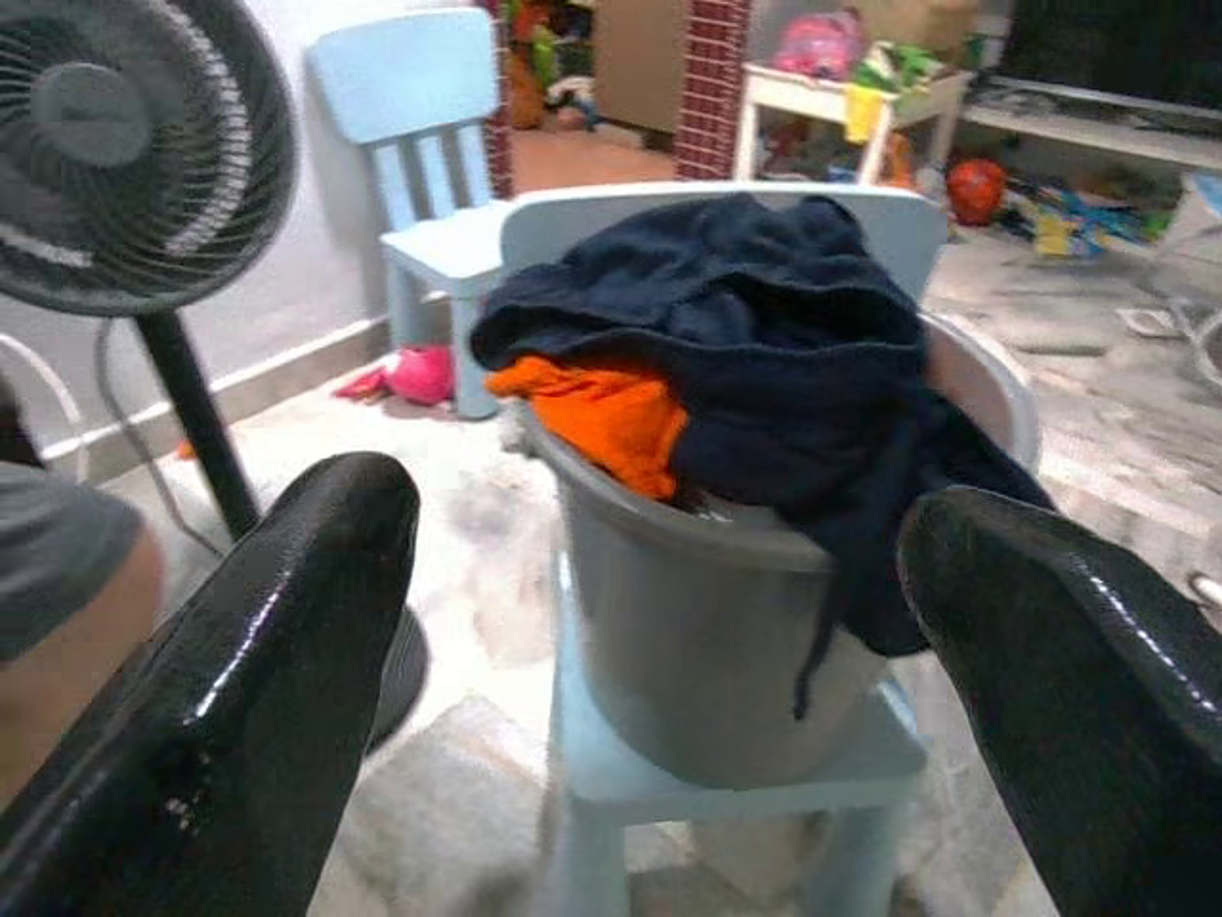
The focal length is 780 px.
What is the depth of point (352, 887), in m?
0.84
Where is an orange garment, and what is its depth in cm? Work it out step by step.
Location: (617, 415)
Opposite edges: (573, 446), (629, 366)
Apparent size = sqrt((629 - 573)^2 + (446 - 366)^2) = 98 px
Real size: about 5.2 cm
Depth = focal length * real size / apparent size = 780 * 5.2 / 98 = 41.4 cm
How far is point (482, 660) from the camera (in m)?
1.09
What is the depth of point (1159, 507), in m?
1.35
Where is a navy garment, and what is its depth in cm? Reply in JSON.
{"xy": [787, 342], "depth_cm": 39.9}
